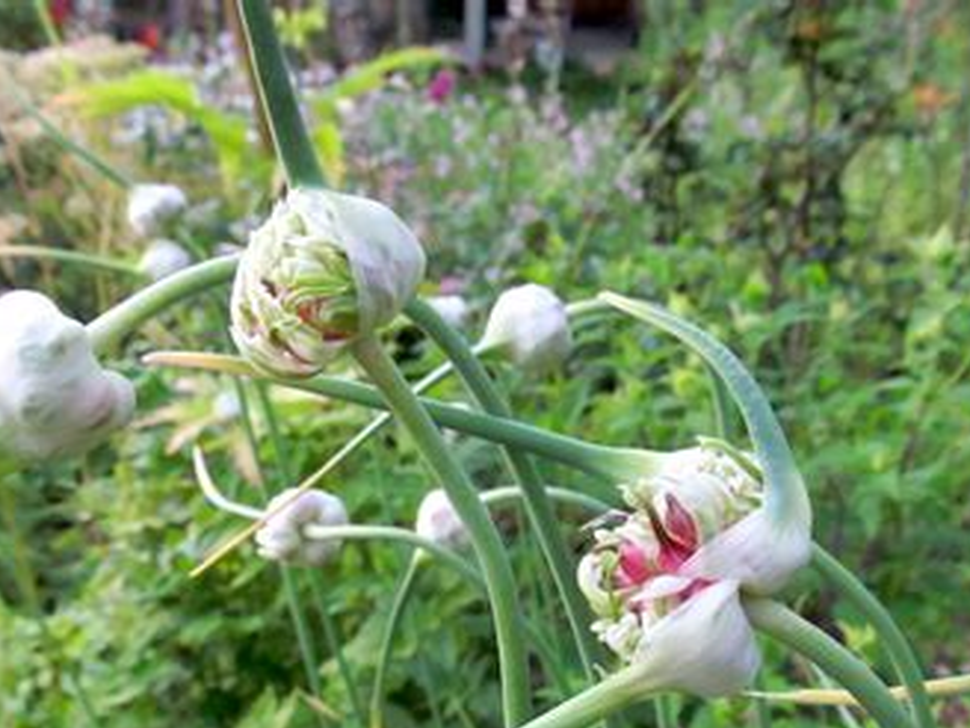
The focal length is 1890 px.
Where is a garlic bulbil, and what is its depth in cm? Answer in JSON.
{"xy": [690, 569], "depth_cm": 34.4}
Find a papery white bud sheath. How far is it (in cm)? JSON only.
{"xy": [320, 279], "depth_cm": 36.2}
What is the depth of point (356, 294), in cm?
36.5
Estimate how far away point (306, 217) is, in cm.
36.5
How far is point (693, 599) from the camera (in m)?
0.340
